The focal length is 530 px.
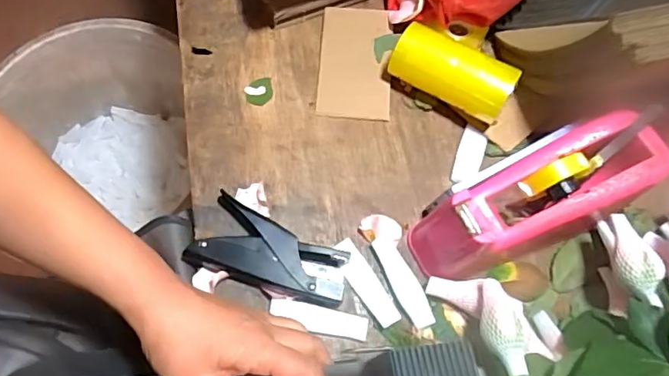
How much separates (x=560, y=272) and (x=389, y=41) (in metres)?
0.289

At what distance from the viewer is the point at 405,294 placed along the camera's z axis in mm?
508

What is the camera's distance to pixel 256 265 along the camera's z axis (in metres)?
0.490

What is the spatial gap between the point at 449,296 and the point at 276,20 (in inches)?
13.57

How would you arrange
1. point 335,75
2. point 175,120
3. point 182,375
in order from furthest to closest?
point 175,120 → point 335,75 → point 182,375

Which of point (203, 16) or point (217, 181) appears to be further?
point (203, 16)

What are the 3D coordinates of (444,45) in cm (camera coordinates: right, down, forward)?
(10.8, -14.3, 54.2)

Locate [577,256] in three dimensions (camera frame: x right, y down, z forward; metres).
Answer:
(0.223, 0.063, 0.532)

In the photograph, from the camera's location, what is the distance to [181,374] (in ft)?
1.114

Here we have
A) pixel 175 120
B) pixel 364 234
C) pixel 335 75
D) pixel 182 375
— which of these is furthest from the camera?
pixel 175 120

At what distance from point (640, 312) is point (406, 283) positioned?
0.589 feet

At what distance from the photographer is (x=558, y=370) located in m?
0.445

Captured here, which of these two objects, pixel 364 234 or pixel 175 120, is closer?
pixel 364 234

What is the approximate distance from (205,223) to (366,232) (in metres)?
0.159

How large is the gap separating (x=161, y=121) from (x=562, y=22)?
3.289 feet

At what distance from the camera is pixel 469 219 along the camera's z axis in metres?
0.438

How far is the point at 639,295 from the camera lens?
450mm

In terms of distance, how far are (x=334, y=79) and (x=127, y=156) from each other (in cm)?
88.3

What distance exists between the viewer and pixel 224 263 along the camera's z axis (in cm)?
49.1

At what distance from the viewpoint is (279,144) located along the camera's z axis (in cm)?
55.0

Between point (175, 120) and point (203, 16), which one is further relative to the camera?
point (175, 120)

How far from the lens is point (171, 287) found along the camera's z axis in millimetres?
359

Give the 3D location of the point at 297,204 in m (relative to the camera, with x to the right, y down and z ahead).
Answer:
(-0.039, 0.016, 0.534)
